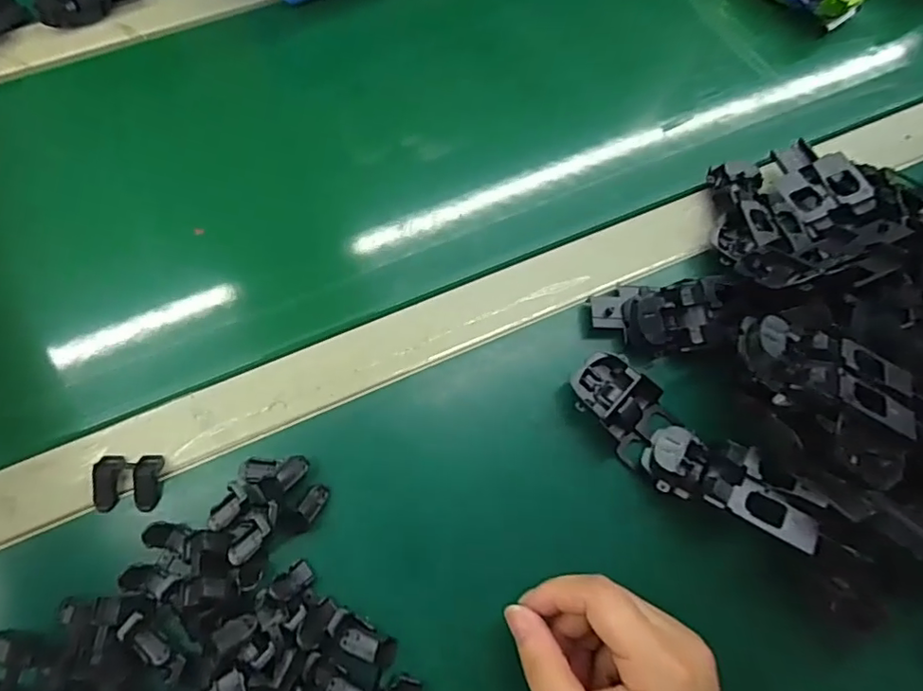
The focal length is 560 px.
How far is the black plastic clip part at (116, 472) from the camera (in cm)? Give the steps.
Endpoints: (92, 485), (162, 485)
Actual span: about 4.0 cm
Span in pixels = 162 - 92 = 70 px
Distance = focal length * actual span / span in pixels = 560 * 4.0 / 70 = 32.0 cm
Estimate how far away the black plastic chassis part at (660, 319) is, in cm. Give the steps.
Endpoints: (590, 325), (727, 310)
Actual span: about 8.6 cm
Span in pixels = sqrt((727 - 590)^2 + (325 - 310)^2) = 138 px
Distance = focal length * actual span / span in pixels = 560 * 8.6 / 138 = 34.9 cm
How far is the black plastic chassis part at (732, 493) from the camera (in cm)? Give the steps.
Endpoints: (641, 452), (819, 529)
Actual span: about 10.1 cm
Span in pixels = sqrt((819 - 641)^2 + (529 - 452)^2) = 194 px
Distance = focal length * actual span / span in pixels = 560 * 10.1 / 194 = 29.2 cm
